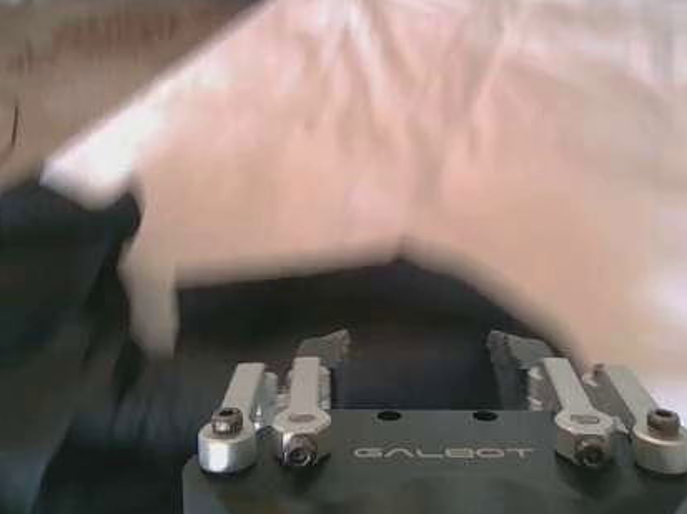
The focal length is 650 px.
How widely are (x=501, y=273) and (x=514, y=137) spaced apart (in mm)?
260

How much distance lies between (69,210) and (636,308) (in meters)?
0.544

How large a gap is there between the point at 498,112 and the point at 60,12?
9.751 feet

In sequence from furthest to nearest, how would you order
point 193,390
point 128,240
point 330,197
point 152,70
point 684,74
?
1. point 152,70
2. point 684,74
3. point 330,197
4. point 128,240
5. point 193,390

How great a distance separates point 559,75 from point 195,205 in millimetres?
592

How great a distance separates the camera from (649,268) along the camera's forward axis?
0.631 metres

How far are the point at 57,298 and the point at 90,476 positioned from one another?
158 millimetres

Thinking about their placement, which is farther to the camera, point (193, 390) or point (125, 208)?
point (125, 208)

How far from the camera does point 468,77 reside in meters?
0.983

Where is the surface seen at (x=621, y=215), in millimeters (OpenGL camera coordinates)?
(306, 45, -696)

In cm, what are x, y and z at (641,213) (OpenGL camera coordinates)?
(32.8, 4.7, -69.5)

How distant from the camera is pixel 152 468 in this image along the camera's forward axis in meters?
0.434

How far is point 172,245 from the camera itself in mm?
717

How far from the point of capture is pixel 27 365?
1.582 ft

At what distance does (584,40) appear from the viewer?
107.3 centimetres

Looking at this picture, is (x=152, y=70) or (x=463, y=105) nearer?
(x=463, y=105)

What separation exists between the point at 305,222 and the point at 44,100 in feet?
6.827

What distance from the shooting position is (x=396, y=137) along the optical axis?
838mm

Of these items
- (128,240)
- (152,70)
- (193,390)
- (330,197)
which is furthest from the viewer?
(152,70)

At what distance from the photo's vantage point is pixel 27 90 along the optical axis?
2.506 metres

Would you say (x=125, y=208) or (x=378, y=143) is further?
(x=378, y=143)

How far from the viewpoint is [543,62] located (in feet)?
3.341

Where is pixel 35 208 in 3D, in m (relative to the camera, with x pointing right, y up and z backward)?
(-0.296, 0.048, -0.647)
